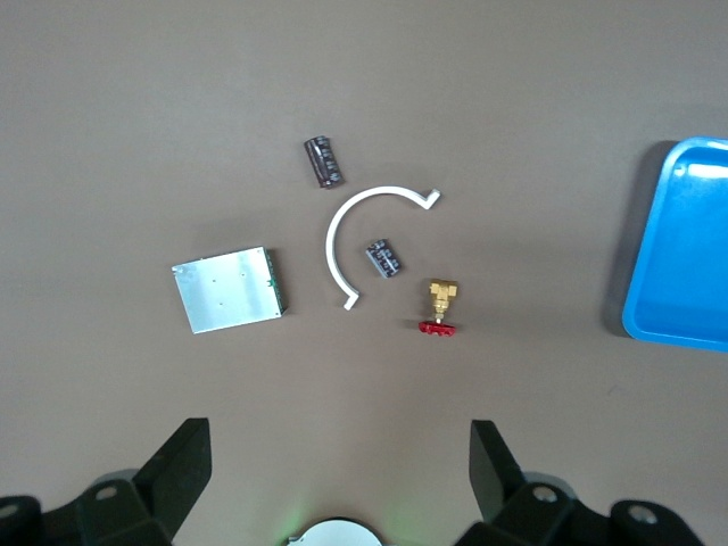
Input: How far ahead of the fingertips, in the direction they point, is the white curved strip? A rough figure will do.
Output: 42 cm
Input: Per the end effector's camera, does it need to go up or down to point at the white curved strip?
Output: Up
Input: Please report the left/right offset of the white curved strip from the gripper. A rough figure will do.
Output: 3 cm to the right
